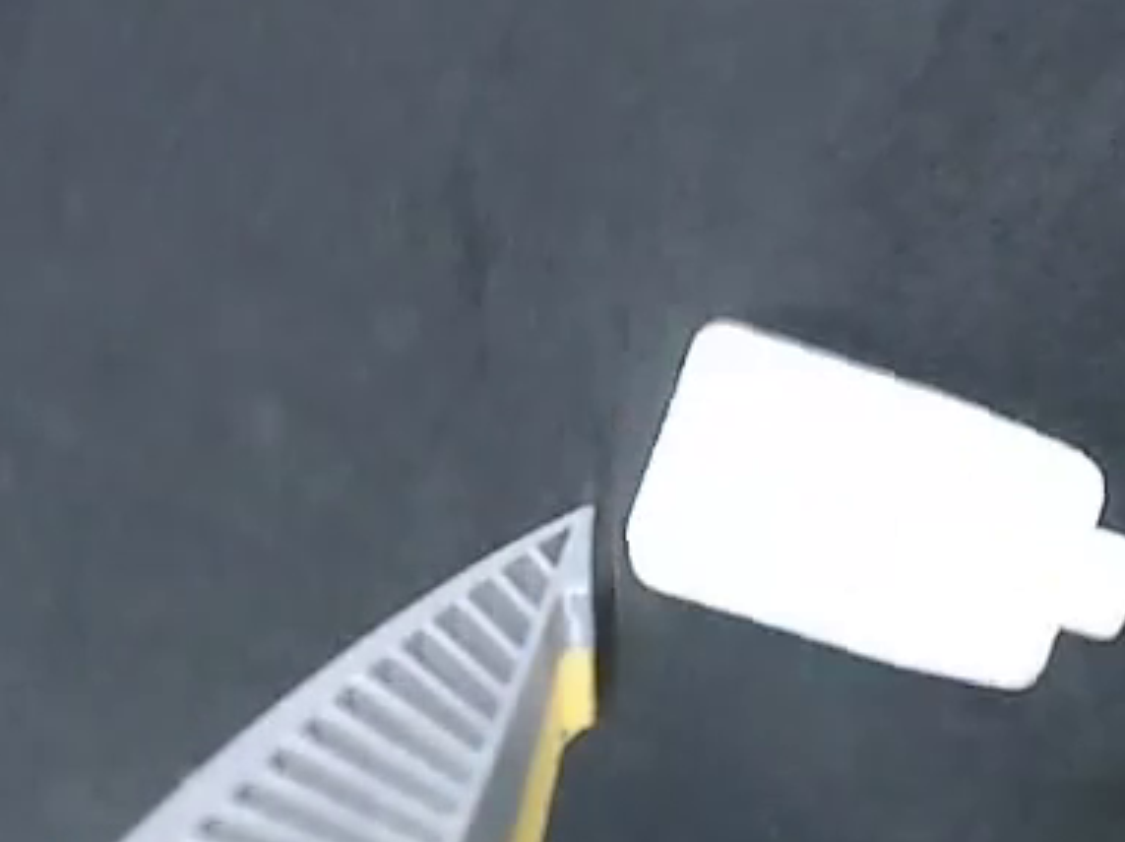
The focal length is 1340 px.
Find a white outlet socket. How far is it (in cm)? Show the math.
Pixel: (869, 512)
Opposite edges: (850, 651), (937, 391)
Size in pixels = sqrt((937 - 850)^2 + (651 - 391)^2) = 274 px
Actual size ≈ 3.4 cm
Depth = focal length * actual size / size in pixels = 1340 * 3.4 / 274 = 16.6 cm
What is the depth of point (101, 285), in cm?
16.9
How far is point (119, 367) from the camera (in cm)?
17.0
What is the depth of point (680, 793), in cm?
16.8
